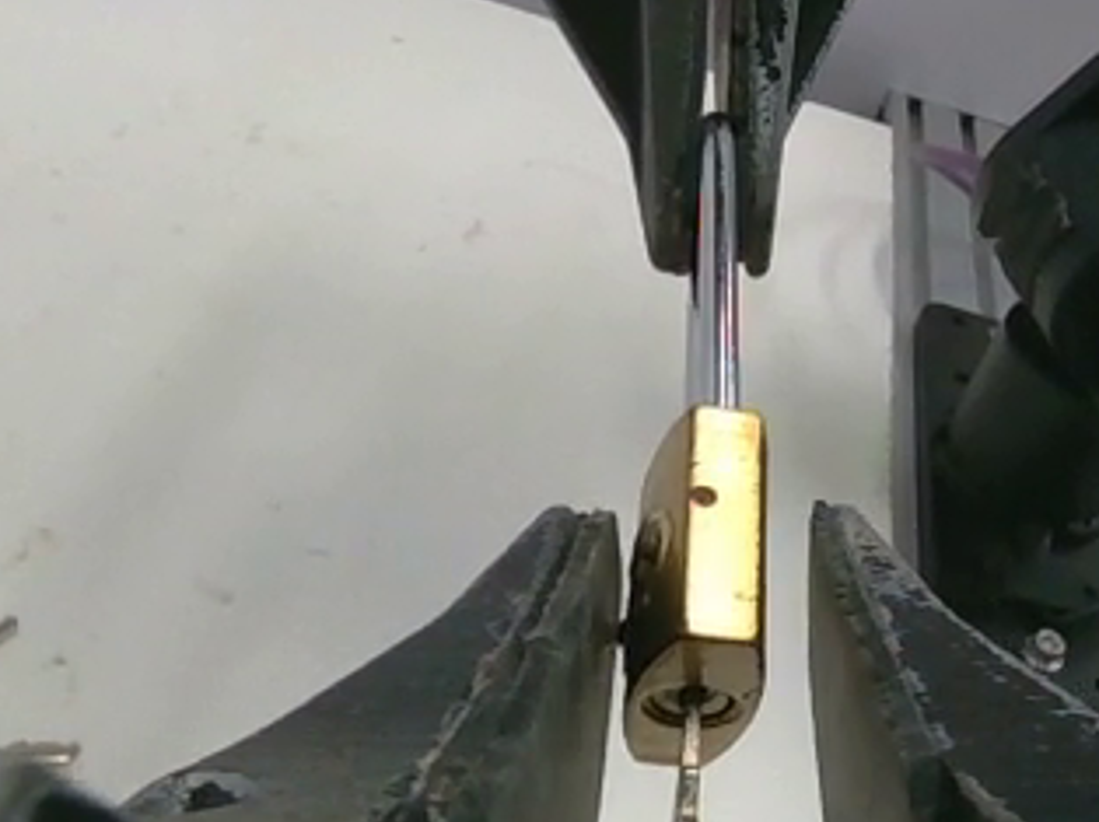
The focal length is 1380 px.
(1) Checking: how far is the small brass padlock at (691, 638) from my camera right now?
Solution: 12.4 cm
